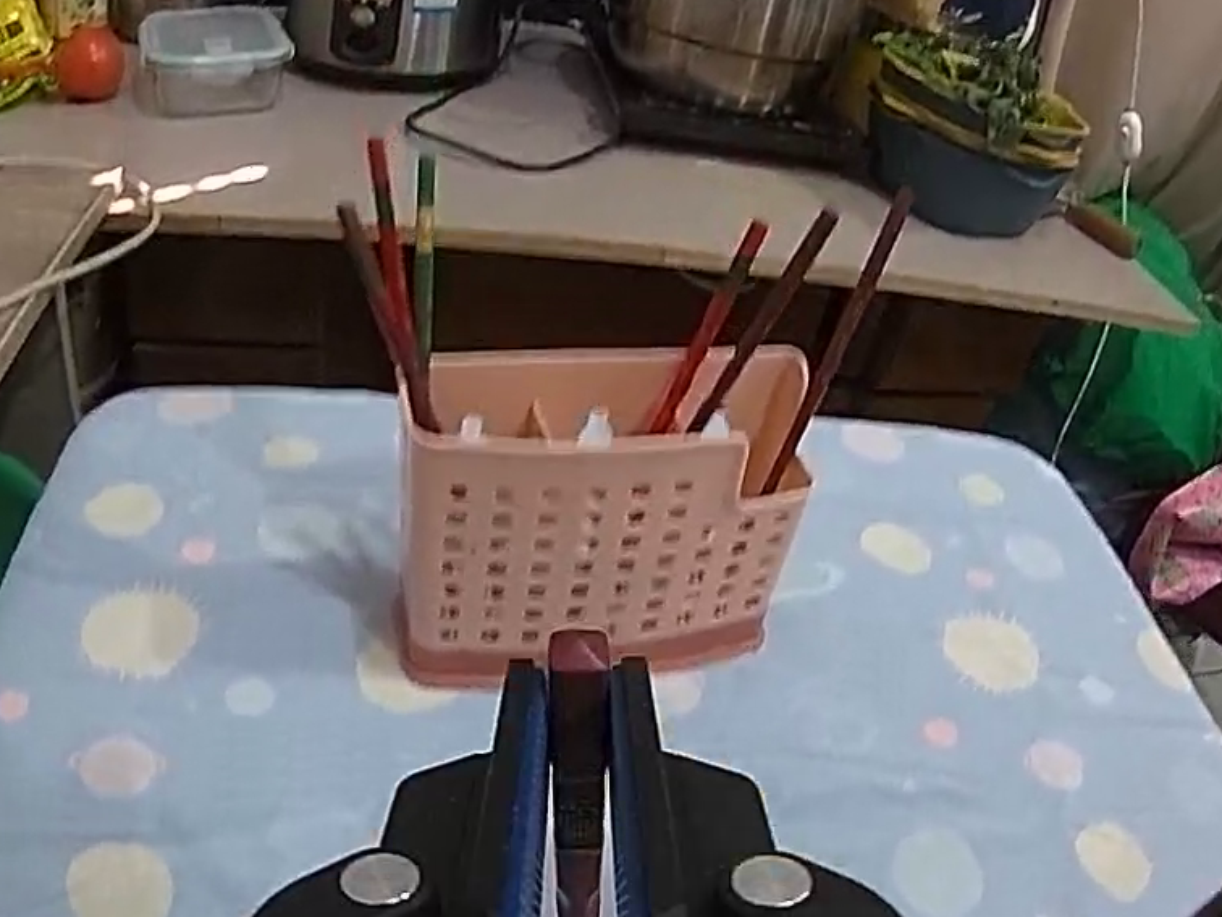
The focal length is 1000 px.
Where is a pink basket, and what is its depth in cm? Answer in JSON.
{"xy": [534, 534], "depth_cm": 40.9}
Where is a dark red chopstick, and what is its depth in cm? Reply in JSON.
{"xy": [739, 270], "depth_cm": 43.9}
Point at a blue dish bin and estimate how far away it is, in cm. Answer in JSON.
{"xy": [964, 191], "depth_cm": 91.1}
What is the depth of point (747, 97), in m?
0.963
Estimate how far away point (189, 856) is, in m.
0.359
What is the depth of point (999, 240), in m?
0.967
